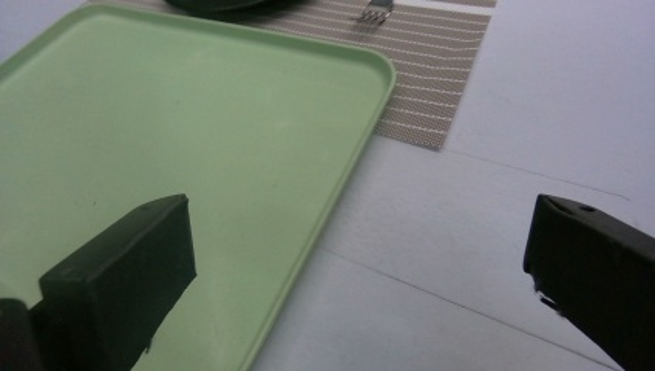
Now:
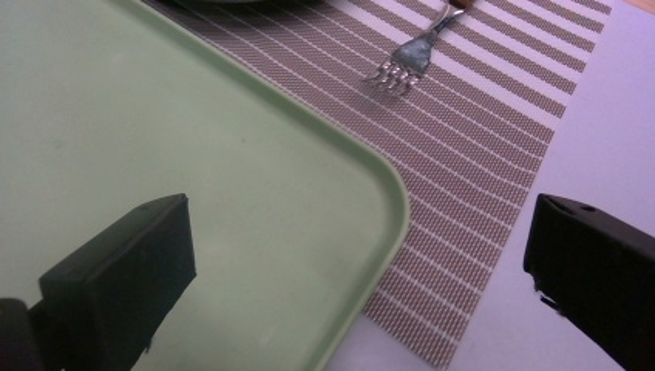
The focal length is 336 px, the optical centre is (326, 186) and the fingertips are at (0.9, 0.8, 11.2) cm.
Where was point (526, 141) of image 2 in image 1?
[470, 26]
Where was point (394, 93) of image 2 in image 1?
[375, 25]
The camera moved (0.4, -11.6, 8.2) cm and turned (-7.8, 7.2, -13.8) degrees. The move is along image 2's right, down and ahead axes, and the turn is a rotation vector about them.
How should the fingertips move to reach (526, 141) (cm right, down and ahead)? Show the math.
Same point in image 1: (470, 26)
Lens distortion: small
Without the rotation = (470, 26) rotated by (7.8, -7.2, 13.8) degrees = (470, 13)
Shift in y = 13 − 141 = -128 px
Pixels from centre = 13 − 186 = -173 px
Depth = (focal length × move down − pixels from centre × move ahead) / shift = (336 × (-11.6) − (-173) × 8.2) / (-128) = (-3897.6 − (-1418.6)) / (-128) = -2479 / (-128) = 19.4 cm
Right of the camera = (x − centre x) × depth / focal length = (526 − 326) × 19.4 / 336 = 11.5 cm
Down from the camera = (y − centre y) × depth / focal length = (141 − 186) × 19.4 / 336 = -2.6 cm
From the fingertips = (right, down, depth) − fingertips = (11.5, -2.6, 19.4) − (0.9, 0.8, 11.2) = (10.6, -3.4, 8.2) cm
Between the fingers? no
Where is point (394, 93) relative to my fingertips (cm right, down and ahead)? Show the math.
Same point in image 1: (375, 25)
Lens distortion: small
Without the rotation = (375, 25) rotated by (7.8, -7.2, 13.8) degrees = (380, -19)
Shift in y = -19 − 93 = -112 px
Pixels from centre = -19 − 186 = -205 px
Depth = (focal length × move down − pixels from centre × move ahead) / shift = (336 × (-11.6) − (-205) × 8.2) / (-112) = (-3897.6 − (-1681)) / (-112) = -2216.6 / (-112) = 19.8 cm
Right of the camera = (x − centre x) × depth / focal length = (394 − 326) × 19.8 / 336 = 4.0 cm
Down from the camera = (y − centre y) × depth / focal length = (93 − 186) × 19.8 / 336 = -5.5 cm
From the fingertips = (right, down, depth) − fingertips = (4.0, -5.5, 19.8) − (0.9, 0.8, 11.2) = (3.1, -6.3, 8.6) cm
Between the fingers? no
